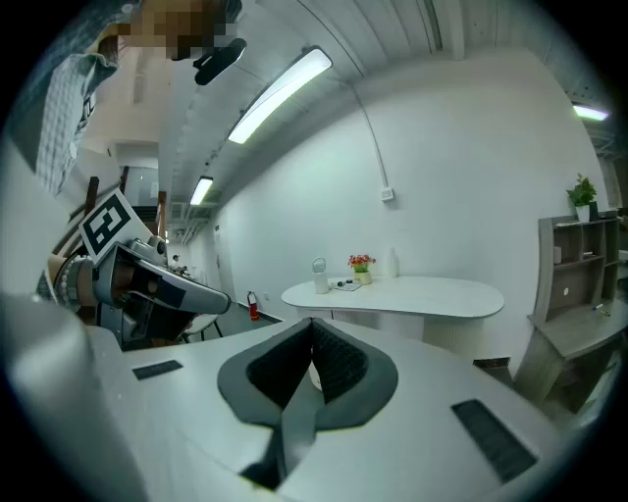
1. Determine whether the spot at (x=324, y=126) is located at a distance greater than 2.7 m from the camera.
no
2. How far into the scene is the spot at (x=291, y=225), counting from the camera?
1.59 m
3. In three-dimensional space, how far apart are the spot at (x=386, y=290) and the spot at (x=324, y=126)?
1.53 m
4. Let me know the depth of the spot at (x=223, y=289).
3.46 m
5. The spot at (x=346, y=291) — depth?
0.83 m
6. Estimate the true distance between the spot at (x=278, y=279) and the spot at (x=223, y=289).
2.58 m
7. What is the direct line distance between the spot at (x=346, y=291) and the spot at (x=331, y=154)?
1.17 m
